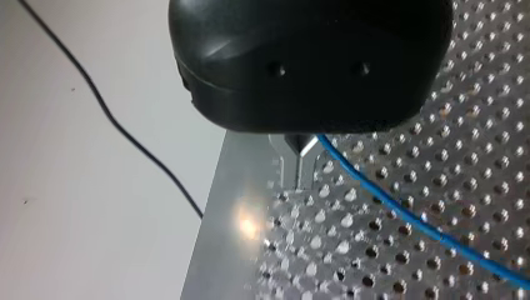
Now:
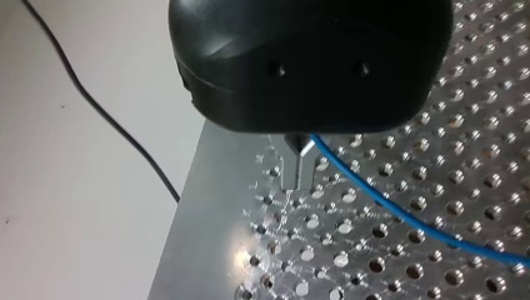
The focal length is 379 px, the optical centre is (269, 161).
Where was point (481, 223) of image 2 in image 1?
[458, 218]
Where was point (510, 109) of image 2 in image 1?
[491, 121]
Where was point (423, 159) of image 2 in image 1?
[413, 164]
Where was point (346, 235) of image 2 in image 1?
[348, 228]
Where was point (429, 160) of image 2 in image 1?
[419, 165]
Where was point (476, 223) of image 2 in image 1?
[454, 218]
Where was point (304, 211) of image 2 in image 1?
[313, 207]
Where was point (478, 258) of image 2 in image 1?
[453, 248]
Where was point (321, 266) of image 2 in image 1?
[327, 253]
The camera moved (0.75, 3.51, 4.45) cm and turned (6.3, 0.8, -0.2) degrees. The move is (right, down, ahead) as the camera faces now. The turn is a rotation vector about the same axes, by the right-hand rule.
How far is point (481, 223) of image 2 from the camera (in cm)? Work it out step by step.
Match in image 1: (458, 218)
Lens distortion: small
Corrected for the turn = (458, 218) rotated by (-6.3, -0.8, 0.2) degrees = (455, 262)
Parallax in y = 262 - 223 = 39 px
Pixels from centre = 262 - 161 = 101 px
Depth = (focal length * move down - pixels from centre * move ahead) / parallax = (379 * 3.51 - 101 * 4.45) / 39 = (1330.29 - 449.45) / 39 = 880.84 / 39 = 22.6 cm
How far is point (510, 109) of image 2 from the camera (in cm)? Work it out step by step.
Match in image 1: (491, 121)
Lens distortion: small
Corrected for the turn = (491, 121) rotated by (-6.3, -0.8, 0.2) degrees = (483, 164)
Parallax in y = 164 - 109 = 55 px
Pixels from centre = 164 - 161 = 3 px
Depth = (focal length * move down - pixels from centre * move ahead) / parallax = (379 * 3.51 - 3 * 4.45) / 55 = (1330.29 - 13.35) / 55 = 1316.94 / 55 = 23.9 cm
